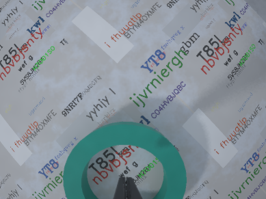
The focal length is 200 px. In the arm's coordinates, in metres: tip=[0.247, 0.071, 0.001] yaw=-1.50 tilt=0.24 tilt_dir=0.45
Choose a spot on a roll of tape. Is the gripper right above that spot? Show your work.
Roll of tape: at (124, 136)
Where the gripper would land: (127, 161)
Gap right in the picture ~ -0.003 m
Gap up in the picture ~ 0.028 m
Picture right, in the arm's axes = (cos(yaw), sin(yaw)) = (cos(-1.50), sin(-1.50)) = (0.071, -0.997)
Picture up, in the arm's axes = (-sin(yaw), cos(yaw)) = (0.997, 0.071)
Move = gap right * picture right + gap up * picture up = -0.003 * (0.071, -0.997) + 0.028 * (0.997, 0.071) = (0.028, 0.005) m
Target = tip + move = (0.247, 0.071) + (0.028, 0.005) = (0.275, 0.076) m
Length of the move = sqrt(0.028**2 + 0.005**2) = 0.028 m
Lined up (within 0.02 m)? 0.028 >= 0.02, so no
